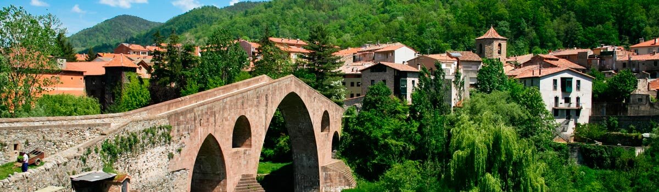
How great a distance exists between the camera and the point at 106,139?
21.4m

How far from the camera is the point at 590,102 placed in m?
54.9

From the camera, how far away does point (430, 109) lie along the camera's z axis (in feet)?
156

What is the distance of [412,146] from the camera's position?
46500mm

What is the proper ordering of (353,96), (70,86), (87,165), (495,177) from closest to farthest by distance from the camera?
1. (87,165)
2. (495,177)
3. (70,86)
4. (353,96)

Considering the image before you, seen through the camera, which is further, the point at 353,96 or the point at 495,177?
the point at 353,96

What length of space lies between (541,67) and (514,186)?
103 ft

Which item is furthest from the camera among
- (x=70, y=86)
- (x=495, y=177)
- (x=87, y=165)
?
(x=70, y=86)

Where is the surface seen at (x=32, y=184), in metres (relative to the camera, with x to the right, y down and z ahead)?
(-8.00, 2.38, 17.92)

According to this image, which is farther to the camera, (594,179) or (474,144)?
(594,179)

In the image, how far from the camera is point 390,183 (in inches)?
1585

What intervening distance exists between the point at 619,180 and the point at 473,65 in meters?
24.8

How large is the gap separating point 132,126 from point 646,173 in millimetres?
32407

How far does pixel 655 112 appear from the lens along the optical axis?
173 feet

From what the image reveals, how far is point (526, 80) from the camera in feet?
186

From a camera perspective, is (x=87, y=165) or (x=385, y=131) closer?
(x=87, y=165)

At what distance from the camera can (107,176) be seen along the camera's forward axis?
805 inches

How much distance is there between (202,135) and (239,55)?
32802 millimetres

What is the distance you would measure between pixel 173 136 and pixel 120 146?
3.76 metres

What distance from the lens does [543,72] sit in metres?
55.4

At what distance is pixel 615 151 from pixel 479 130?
1688 cm

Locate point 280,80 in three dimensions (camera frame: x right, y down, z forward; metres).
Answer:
(-2.72, -0.84, 36.81)

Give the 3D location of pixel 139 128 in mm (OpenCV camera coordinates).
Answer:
(-6677, 1131, 23406)
